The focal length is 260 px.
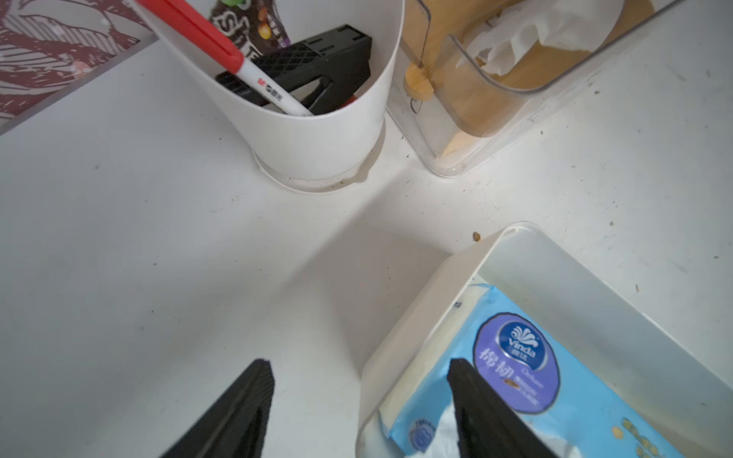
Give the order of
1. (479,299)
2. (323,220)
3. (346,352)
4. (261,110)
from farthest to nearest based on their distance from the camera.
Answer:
(323,220) > (346,352) > (479,299) > (261,110)

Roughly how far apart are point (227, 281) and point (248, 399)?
154 mm

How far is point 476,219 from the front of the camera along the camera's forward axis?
0.224 metres

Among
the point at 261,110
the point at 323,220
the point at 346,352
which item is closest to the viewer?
the point at 261,110

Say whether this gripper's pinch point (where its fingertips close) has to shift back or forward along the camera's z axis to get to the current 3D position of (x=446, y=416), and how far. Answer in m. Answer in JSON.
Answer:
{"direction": "forward", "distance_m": 0.031}

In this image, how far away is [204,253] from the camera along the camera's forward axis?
0.214 m

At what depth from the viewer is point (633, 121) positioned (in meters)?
0.250

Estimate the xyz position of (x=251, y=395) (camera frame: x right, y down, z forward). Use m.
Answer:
(-0.033, 0.048, 0.077)

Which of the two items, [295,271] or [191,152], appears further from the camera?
[191,152]

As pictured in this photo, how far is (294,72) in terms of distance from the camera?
0.515 ft

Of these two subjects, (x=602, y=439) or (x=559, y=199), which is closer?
(x=602, y=439)

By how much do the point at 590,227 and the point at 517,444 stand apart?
237 mm

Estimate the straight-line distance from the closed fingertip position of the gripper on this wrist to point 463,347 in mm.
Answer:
75

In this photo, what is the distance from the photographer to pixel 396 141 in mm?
241

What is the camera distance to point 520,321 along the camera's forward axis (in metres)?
0.147

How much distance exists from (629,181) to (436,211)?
18.2 centimetres

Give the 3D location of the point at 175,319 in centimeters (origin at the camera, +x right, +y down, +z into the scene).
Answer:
(-14.7, 7.0, 20.2)

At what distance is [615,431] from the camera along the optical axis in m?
0.131

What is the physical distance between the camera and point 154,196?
22.5cm

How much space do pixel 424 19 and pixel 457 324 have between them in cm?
16.3

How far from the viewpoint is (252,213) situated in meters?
0.223

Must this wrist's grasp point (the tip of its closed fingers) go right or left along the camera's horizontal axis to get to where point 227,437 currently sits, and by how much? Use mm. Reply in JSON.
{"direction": "left", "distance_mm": 34}

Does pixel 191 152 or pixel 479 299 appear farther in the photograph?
pixel 191 152

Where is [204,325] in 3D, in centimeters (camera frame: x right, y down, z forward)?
(-12.3, 7.5, 20.1)

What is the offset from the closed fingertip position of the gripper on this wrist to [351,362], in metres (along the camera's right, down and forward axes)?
(-0.008, 0.048, 0.101)

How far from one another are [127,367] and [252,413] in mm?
190
